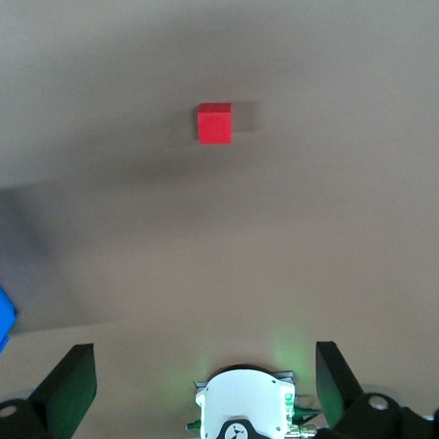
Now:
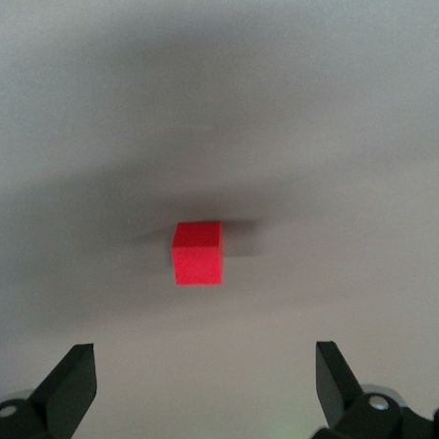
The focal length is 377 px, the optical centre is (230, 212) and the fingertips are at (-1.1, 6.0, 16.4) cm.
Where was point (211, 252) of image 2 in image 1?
[224, 117]
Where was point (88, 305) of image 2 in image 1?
[131, 172]
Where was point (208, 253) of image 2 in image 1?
[222, 117]
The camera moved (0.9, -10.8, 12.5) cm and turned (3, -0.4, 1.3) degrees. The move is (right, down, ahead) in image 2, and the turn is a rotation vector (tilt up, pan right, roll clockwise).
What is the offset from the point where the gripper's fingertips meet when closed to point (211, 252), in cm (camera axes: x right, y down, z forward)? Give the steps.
In image 1: (224, 117)
Lens distortion: small
Corrected for the turn = (224, 117) rotated by (-3, 0.4, -1.3) degrees = (225, 138)
Parallax in y = 138 - 252 = -114 px
Pixels from centre = 138 - 212 = -74 px
Depth = (focal length * move down - pixels from centre * move ahead) / parallax = (377 * (-10.8) - (-74) * 12.5) / (-114) = (-4071.6 - (-925)) / (-114) = -3146.6 / (-114) = 27.6 cm
Right of the camera = (x - centre x) * depth / focal length = (211 - 230) * 27.6 / 377 = -1.4 cm
Down from the camera = (y - centre y) * depth / focal length = (252 - 212) * 27.6 / 377 = 2.9 cm
Offset = (right, down, depth) - fingertips = (-1.4, 2.9, 27.6) - (-1.1, 6.0, 16.4) = (-0.3, -3.1, 11.2) cm
Would the fingertips close on that exact spot? no
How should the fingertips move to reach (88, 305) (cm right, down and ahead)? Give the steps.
In image 1: (131, 172)
Lens distortion: small
Corrected for the turn = (131, 172) rotated by (-3, 0.4, -1.3) degrees = (134, 194)
Parallax in y = 194 - 305 = -111 px
Pixels from centre = 194 - 212 = -18 px
Depth = (focal length * move down - pixels from centre * move ahead) / parallax = (377 * (-10.8) - (-18) * 12.5) / (-111) = (-4071.6 - (-225)) / (-111) = -3846.6 / (-111) = 34.7 cm
Right of the camera: about -13.2 cm
Down from the camera: about 8.6 cm
Offset = (right, down, depth) - fingertips = (-13.2, 8.6, 34.7) - (-1.1, 6.0, 16.4) = (-12.1, 2.6, 18.3) cm
Would the fingertips close on that exact spot? no
